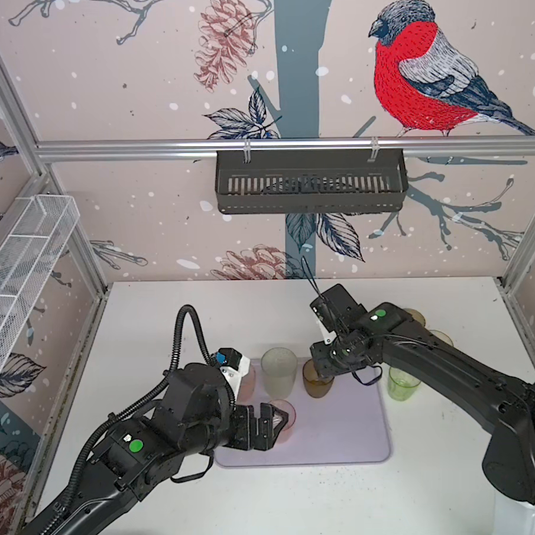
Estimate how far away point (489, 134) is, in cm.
94.4
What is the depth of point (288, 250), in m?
1.190
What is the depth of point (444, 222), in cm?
112.9
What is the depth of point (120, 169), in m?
1.003
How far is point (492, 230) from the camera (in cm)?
114.9
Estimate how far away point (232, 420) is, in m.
0.624
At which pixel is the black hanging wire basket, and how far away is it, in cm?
(245, 184), 94.7 cm
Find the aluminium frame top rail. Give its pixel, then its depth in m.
(43, 143), 0.937 m
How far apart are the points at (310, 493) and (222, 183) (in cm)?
67.9
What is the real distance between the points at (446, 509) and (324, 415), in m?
0.305
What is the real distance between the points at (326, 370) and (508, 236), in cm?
72.6
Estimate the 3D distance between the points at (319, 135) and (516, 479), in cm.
77.9
